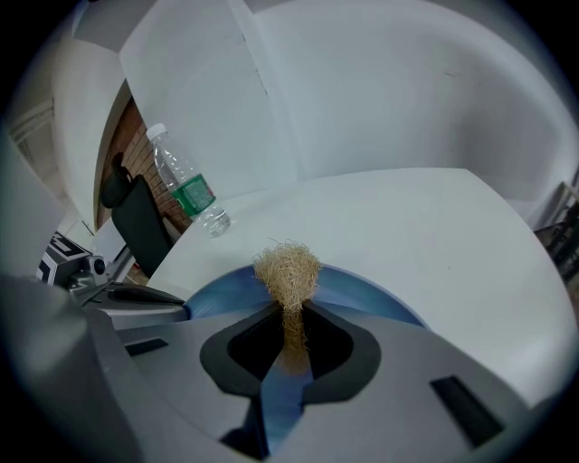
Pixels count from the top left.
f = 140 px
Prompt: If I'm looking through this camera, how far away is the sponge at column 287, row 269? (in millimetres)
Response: 98 millimetres.

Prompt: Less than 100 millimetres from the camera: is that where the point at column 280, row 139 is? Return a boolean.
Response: False

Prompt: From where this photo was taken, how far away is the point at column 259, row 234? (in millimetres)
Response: 219 millimetres.

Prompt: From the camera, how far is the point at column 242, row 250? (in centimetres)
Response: 20.3 centimetres.

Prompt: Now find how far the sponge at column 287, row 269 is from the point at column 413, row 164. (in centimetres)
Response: 41.6 centimetres.

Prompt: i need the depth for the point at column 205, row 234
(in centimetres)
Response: 28.3 centimetres.

